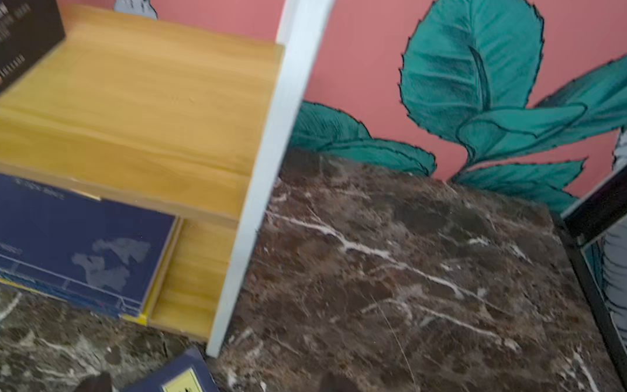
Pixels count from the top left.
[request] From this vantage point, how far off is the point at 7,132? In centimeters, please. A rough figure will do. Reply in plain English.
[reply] From the lens, the point at 7,132 is about 22 centimeters away.
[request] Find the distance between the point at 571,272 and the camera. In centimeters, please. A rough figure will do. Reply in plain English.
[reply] From the viewpoint of this photo, the point at 571,272 is 59 centimeters away.
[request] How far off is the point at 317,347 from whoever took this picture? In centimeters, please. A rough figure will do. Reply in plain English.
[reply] The camera is separated from the point at 317,347 by 42 centimeters.
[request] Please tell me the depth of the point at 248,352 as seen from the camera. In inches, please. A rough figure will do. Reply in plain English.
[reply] The depth of the point at 248,352 is 16 inches.
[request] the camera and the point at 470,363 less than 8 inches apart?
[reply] nope
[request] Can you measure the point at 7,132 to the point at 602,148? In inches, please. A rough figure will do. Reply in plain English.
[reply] Measured point to point, the point at 7,132 and the point at 602,148 are 26 inches apart.
